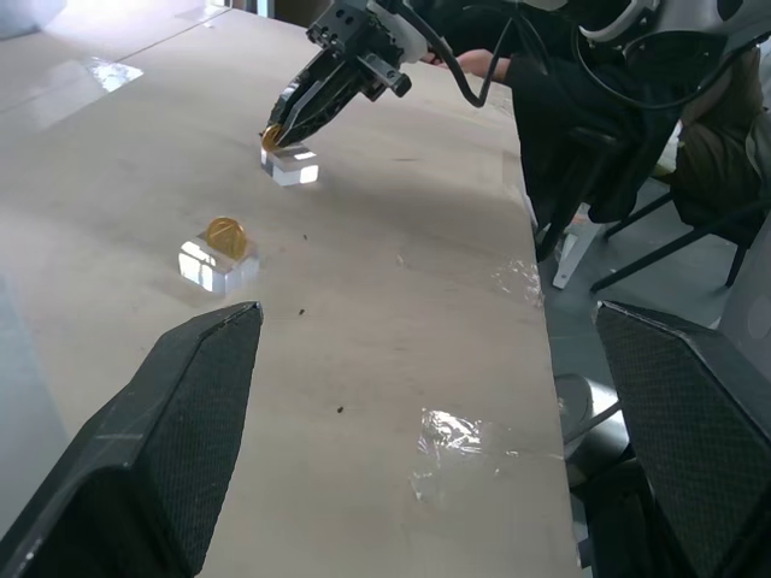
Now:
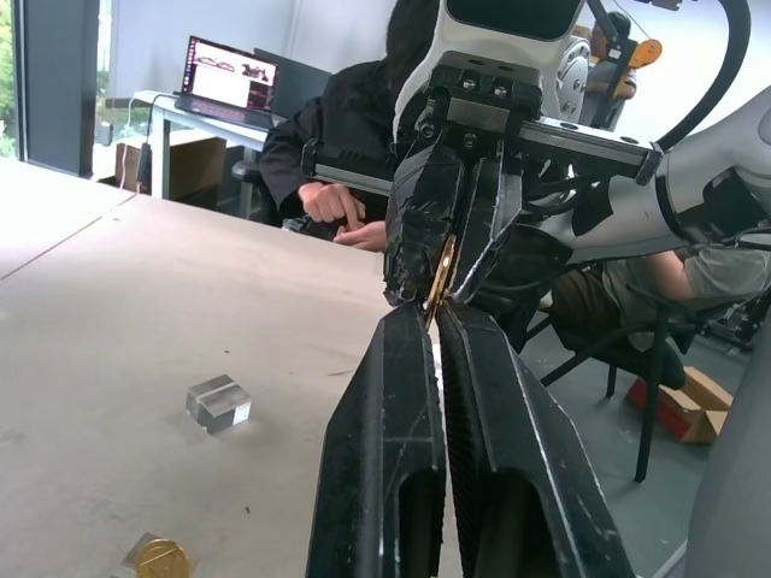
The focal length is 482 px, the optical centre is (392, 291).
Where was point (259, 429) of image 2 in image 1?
[325, 187]
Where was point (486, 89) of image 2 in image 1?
moved
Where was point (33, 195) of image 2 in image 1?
[139, 2]
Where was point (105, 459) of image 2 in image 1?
[193, 189]
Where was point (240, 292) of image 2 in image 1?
hidden
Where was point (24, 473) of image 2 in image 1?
[132, 189]
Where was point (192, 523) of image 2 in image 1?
[258, 236]
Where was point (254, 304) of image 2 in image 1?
hidden
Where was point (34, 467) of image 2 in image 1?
[139, 186]
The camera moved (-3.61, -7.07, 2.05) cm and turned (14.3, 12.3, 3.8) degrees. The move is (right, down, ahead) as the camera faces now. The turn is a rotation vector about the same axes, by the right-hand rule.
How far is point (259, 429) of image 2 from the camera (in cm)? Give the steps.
In image 1: (325, 187)
Lens distortion: small
Corrected for the turn = (325, 187) rotated by (-14.3, -12.3, -3.8) degrees = (214, 315)
Parallax in y = 315 − 429 = -114 px
Pixels from centre = 315 − 291 = 24 px
Depth = (focal length × move down − pixels from centre × move ahead) ÷ parallax = (482 × (-7.07) − 24 × 2.05) ÷ (-114) = (-3407.74 − 49.2) ÷ (-114) = -3456.94 ÷ (-114) = 30.3 cm
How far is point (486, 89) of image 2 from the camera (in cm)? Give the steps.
In image 1: it moved, so can't triangulate
Depth by eye ≈ 13.8 cm
